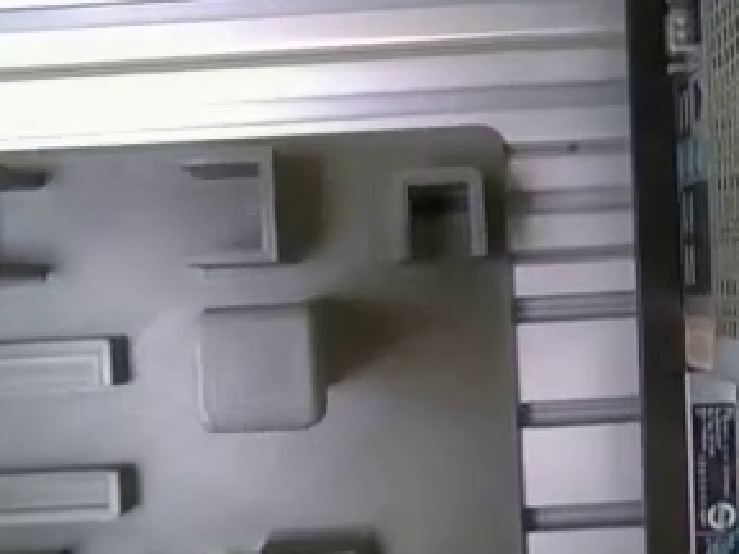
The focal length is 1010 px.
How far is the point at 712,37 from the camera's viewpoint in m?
0.306

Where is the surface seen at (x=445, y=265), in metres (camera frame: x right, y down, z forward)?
(0.028, -0.004, 0.371)

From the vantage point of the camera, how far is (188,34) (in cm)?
38.7

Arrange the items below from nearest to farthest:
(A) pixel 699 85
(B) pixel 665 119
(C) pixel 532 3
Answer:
(A) pixel 699 85
(B) pixel 665 119
(C) pixel 532 3

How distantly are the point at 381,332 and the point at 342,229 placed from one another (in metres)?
0.040

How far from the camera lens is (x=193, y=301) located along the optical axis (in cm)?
37.5

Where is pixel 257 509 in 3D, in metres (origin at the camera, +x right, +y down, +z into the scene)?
(-0.041, 0.086, 0.373)

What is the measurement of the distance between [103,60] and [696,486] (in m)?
0.269

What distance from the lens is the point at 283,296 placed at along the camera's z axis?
373mm

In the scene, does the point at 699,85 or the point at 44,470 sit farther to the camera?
the point at 44,470

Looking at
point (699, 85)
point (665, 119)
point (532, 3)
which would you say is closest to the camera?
point (699, 85)

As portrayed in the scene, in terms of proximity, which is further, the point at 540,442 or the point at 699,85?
the point at 540,442

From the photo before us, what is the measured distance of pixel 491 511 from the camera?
369 millimetres

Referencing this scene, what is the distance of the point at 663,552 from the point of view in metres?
0.353

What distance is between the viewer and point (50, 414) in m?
0.378

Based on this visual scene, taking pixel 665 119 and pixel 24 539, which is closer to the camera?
pixel 665 119

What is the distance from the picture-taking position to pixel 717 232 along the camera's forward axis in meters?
0.308

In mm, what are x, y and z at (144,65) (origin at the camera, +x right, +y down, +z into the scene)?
(-83, -79, 388)

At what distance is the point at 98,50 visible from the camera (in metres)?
0.390

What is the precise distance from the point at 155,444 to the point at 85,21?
0.161m

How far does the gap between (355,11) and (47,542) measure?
0.747 ft

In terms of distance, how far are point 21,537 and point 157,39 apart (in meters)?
0.192

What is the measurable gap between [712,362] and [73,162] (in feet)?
0.782
